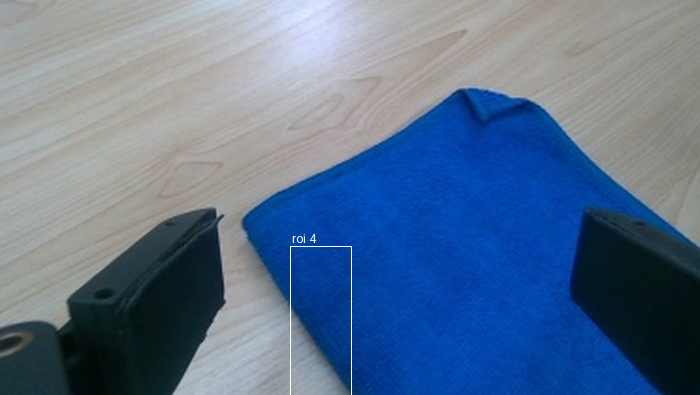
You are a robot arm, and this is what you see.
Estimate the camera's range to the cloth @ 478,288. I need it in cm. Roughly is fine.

about 16 centimeters

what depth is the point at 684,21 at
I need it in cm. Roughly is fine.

about 27 centimeters

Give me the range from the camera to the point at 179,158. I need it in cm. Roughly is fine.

about 19 centimeters

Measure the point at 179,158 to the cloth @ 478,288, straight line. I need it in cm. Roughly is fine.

about 15 centimeters

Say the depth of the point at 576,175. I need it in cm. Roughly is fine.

about 19 centimeters

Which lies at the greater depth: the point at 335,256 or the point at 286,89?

the point at 286,89

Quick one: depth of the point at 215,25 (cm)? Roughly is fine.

about 25 centimeters

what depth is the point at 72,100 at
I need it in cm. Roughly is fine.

about 21 centimeters

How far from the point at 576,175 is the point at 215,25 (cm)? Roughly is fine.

about 22 centimeters

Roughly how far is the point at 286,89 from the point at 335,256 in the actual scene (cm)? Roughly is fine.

about 10 centimeters

